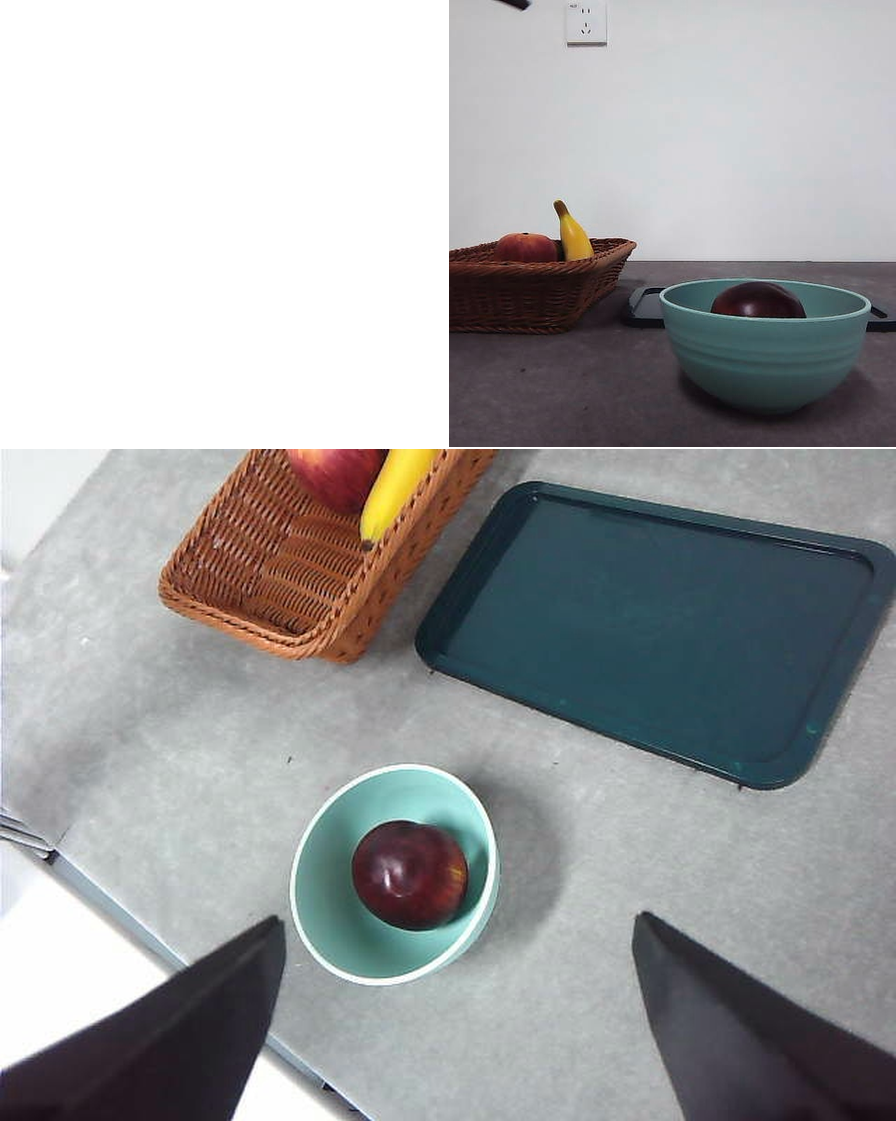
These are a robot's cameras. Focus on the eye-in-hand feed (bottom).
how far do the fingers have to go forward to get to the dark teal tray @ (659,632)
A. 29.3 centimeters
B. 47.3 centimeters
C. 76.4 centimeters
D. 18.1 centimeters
A
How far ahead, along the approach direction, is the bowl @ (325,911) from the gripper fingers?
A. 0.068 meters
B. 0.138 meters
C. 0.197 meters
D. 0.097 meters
C
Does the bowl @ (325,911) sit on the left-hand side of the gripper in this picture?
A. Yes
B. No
A
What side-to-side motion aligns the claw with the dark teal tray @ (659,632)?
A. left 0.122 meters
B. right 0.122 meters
B
